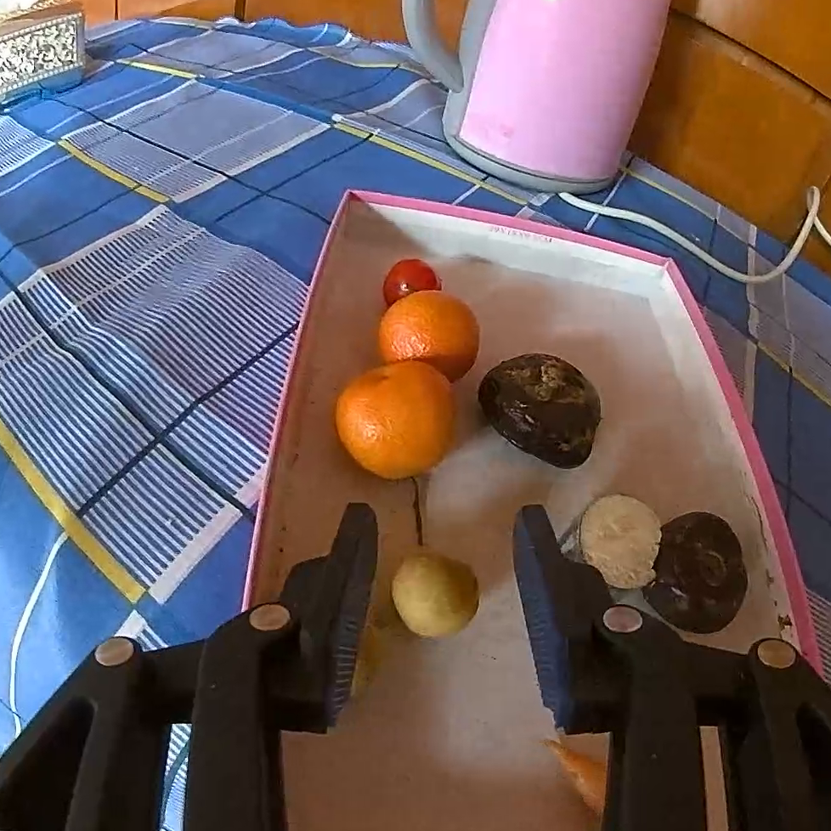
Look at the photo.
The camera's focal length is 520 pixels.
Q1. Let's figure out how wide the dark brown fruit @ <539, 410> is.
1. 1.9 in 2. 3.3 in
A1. 1.

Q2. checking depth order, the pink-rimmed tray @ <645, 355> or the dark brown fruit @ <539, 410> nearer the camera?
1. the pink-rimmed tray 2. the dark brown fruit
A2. 2.

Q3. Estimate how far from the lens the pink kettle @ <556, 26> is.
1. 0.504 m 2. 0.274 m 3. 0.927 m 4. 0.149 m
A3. 2.

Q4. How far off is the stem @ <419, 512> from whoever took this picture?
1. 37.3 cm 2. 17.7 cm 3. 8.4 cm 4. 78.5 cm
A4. 2.

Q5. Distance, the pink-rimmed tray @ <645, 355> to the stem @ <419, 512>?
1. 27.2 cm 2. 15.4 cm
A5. 2.

